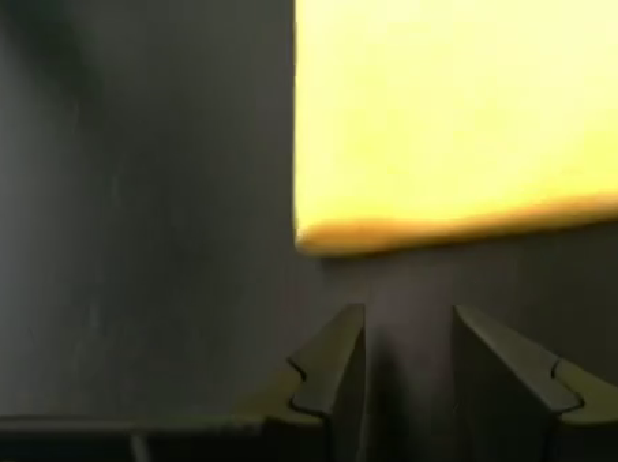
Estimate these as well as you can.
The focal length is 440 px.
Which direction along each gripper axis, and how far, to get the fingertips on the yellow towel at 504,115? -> Right: 2.9 centimetres, up: 4.8 centimetres, forward: 3.9 centimetres.
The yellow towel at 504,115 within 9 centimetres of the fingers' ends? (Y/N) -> Y.
